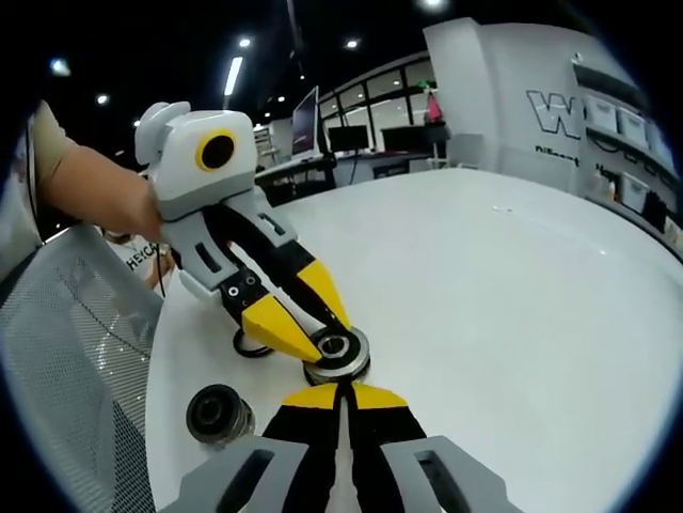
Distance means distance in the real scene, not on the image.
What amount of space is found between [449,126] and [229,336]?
8.088 feet

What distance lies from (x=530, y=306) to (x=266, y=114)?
483.0cm

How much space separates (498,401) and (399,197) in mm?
448

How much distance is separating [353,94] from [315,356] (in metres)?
4.14

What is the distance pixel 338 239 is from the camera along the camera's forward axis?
31.0cm

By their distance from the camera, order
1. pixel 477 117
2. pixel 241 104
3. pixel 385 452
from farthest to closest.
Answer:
pixel 241 104 > pixel 477 117 > pixel 385 452

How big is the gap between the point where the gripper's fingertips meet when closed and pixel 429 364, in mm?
49

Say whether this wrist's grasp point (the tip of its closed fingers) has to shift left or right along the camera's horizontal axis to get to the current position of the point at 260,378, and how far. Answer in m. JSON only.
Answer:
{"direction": "left", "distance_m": 0.060}

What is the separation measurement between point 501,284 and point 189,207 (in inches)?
10.15

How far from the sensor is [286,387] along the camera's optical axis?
0.13 meters

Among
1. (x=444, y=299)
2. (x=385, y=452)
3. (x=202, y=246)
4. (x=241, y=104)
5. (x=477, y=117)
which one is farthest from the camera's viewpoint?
(x=241, y=104)

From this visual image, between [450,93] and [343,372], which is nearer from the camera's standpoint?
[343,372]

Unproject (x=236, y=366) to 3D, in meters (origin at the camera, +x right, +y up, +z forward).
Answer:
(-0.080, -0.071, 0.143)

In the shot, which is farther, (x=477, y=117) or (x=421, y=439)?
(x=477, y=117)

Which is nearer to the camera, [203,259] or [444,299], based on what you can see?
[203,259]

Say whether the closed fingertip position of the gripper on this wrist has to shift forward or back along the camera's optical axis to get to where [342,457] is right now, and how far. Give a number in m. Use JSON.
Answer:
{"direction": "back", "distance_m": 0.041}

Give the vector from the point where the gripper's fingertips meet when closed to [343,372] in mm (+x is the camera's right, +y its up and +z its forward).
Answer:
(-5, 6, -11)

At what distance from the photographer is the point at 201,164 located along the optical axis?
99 mm

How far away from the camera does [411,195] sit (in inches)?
18.94

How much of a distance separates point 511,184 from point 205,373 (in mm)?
870

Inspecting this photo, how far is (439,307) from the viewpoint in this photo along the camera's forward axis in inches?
6.65

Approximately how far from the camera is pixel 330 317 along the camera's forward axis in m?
0.13

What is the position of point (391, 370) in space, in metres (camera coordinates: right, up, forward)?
(0.029, -0.062, 0.128)

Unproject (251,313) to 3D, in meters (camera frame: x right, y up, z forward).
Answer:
(-0.047, -0.022, 0.107)

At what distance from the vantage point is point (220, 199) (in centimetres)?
13.4

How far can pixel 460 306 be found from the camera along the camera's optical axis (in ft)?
0.54

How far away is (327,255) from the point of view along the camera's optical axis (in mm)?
272
